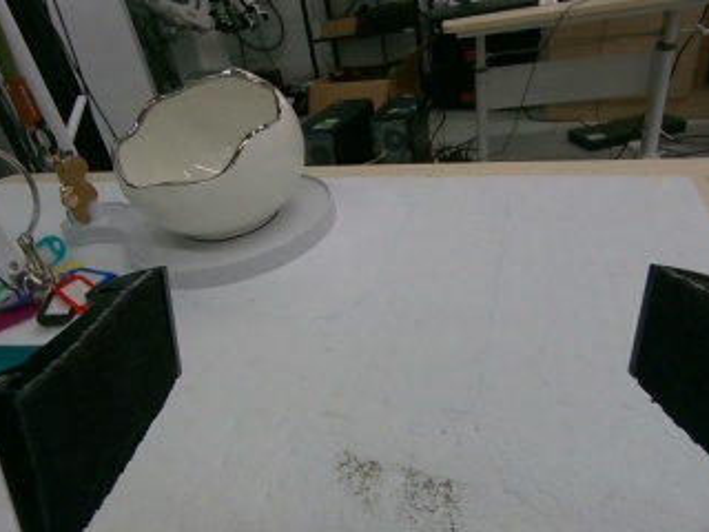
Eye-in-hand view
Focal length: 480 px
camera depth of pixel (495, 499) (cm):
17.2
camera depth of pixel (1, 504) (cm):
20.3
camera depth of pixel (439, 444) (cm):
19.4
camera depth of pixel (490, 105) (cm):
174.4
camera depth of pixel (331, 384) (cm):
23.2
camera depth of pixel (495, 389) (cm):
21.4
